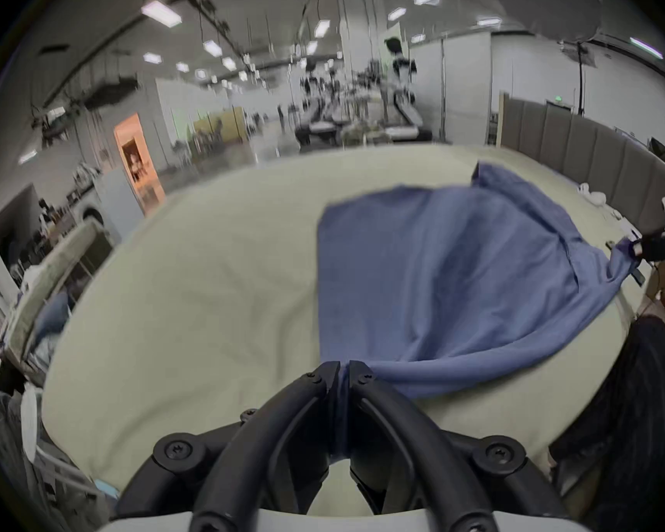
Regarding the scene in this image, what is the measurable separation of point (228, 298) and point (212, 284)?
0.055 m

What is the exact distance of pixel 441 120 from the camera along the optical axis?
276.3cm

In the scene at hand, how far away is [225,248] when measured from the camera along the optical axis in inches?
15.85

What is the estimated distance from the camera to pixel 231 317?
0.270 m

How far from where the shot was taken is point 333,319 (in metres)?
0.235

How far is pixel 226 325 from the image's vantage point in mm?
261

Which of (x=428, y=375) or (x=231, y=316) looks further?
(x=231, y=316)

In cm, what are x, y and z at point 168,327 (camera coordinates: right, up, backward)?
(-24.9, -9.2, -26.5)

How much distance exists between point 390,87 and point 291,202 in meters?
2.320

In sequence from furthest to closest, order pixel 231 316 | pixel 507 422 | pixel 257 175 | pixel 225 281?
pixel 257 175, pixel 225 281, pixel 231 316, pixel 507 422

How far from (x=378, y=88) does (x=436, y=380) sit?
2.937 meters

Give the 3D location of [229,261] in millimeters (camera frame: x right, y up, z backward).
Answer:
(-183, 9, -367)

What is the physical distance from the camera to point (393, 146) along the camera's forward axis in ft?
3.088

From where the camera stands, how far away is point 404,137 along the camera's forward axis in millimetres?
2190

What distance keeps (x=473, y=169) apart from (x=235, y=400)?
2.898 ft

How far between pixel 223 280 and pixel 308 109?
3.923 m

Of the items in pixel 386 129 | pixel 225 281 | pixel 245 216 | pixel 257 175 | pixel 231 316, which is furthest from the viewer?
pixel 386 129

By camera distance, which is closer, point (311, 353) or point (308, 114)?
point (311, 353)

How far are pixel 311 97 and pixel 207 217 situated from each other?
3610mm

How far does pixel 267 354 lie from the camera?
22.6 centimetres

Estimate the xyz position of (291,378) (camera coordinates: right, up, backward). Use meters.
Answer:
(-0.042, -0.114, -0.201)

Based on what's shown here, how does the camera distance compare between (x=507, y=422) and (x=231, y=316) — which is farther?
(x=231, y=316)

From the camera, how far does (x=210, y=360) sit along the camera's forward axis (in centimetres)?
22.3
